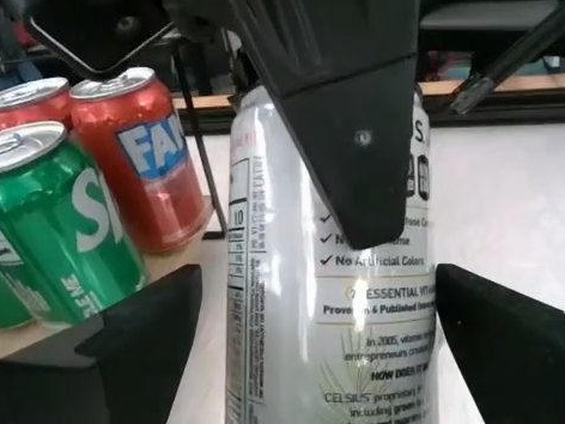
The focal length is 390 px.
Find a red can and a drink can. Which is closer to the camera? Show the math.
Red can: at (34, 101), depth: about 24.5 cm
Drink can: at (332, 303), depth: about 8.6 cm
Compare the depths: 8.6 < 24.5
Closer: drink can
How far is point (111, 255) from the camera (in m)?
0.202
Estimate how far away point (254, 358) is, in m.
0.093
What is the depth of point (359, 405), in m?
0.084
